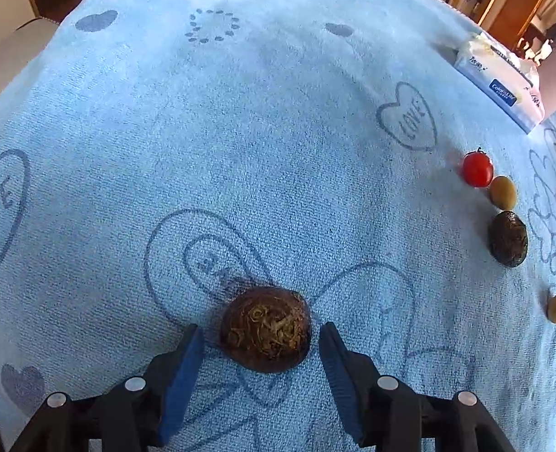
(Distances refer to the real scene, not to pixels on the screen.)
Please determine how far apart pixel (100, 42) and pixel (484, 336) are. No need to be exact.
About 13 inches apart.
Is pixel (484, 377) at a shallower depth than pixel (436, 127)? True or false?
True.
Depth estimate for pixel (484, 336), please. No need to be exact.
It's 5 inches away.
